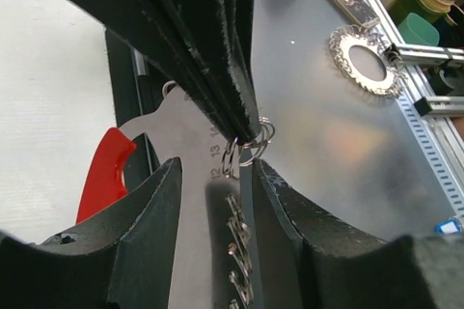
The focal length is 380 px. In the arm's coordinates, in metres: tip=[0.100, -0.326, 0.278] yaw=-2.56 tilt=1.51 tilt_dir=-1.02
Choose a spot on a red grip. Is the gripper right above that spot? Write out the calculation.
Red grip: at (111, 151)
Where the gripper would land: (106, 295)
Gap right in the image ≈ -0.036 m
Gap up in the image ≈ 0.029 m
Image right, in the arm's axes = (cos(yaw), sin(yaw)) = (cos(-2.56), sin(-2.56)) = (-0.836, -0.549)
Image up, in the arm's axes = (-sin(yaw), cos(yaw)) = (0.549, -0.836)
Move = gap right × image right + gap up × image up = -0.036 × (-0.836, -0.549) + 0.029 × (0.549, -0.836) = (0.046, -0.004) m
Target = tip + move = (0.100, -0.326) + (0.046, -0.004) = (0.146, -0.330) m
Length of the move = √(0.046² + (-0.004)²) = 0.046 m
Lined up (within 0.02 m)? 0.046 ≥ 0.02, so no
